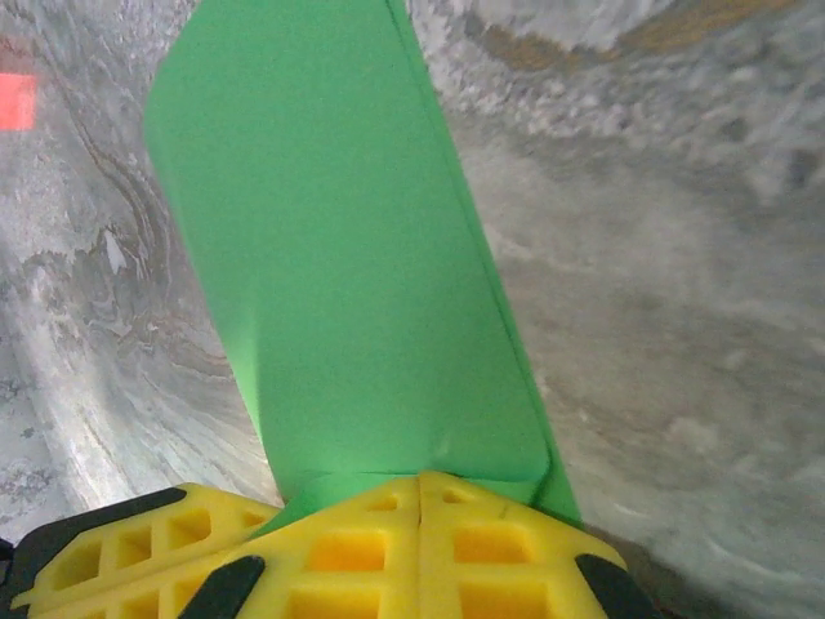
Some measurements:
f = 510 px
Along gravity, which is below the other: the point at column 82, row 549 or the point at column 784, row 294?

the point at column 784, row 294

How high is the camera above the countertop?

5.9cm

